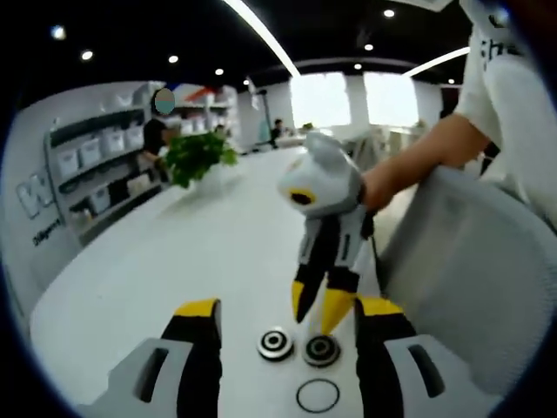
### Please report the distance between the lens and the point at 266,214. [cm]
51.7 cm from the camera.

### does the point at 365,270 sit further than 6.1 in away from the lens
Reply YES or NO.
YES

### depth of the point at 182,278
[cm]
About 31.9 cm.

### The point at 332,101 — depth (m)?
4.147 m or so.

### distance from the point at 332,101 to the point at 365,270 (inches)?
Roughly 200.0 in in a straight line.

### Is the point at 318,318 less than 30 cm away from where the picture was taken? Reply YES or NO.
YES

